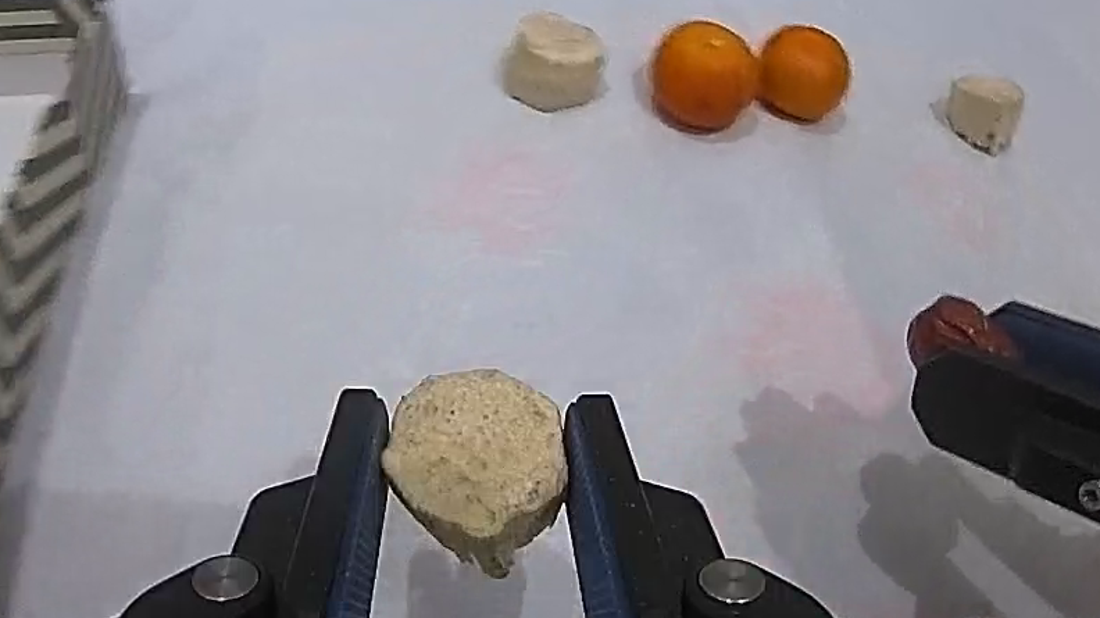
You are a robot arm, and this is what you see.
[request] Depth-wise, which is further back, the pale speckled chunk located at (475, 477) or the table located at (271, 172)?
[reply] The table.
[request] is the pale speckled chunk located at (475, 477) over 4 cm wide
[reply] Nope.
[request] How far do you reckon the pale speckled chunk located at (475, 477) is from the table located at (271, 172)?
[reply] Approx. 14.1 cm.
